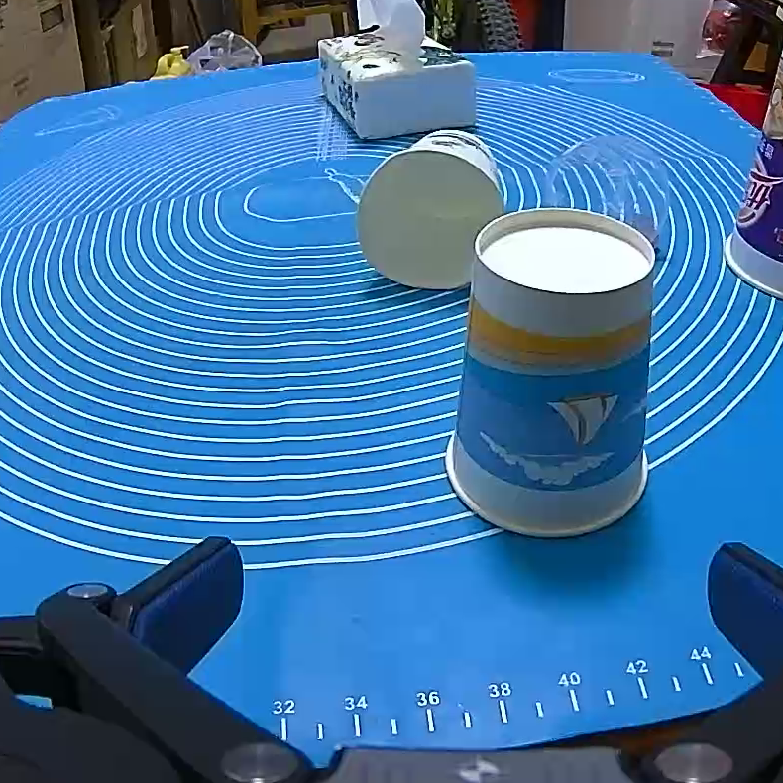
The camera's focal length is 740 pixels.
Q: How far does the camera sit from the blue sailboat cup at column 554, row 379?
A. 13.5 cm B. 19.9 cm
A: B
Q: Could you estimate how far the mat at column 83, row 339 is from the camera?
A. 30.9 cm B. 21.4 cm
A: A
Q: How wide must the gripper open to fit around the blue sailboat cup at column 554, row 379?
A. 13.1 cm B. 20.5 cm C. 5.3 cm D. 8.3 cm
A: C
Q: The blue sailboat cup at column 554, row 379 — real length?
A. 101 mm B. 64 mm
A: A
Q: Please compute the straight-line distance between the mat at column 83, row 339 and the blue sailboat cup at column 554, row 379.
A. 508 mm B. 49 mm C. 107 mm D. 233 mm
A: D
